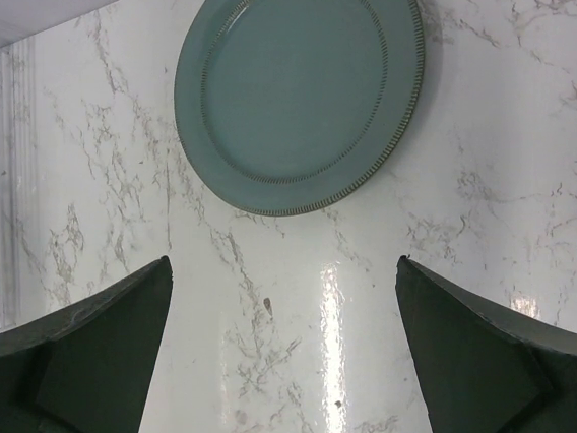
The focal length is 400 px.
<question>Depth of the spot at pixel (275,298) from the viewer?</question>
<answer>338 millimeters</answer>
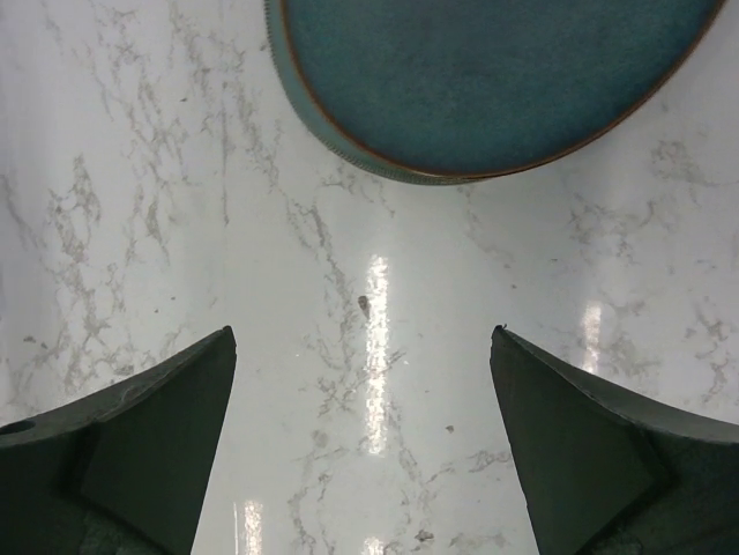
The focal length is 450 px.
<question>Depth of the spot at pixel (238,430) from the viewer?</question>
<answer>351 millimeters</answer>
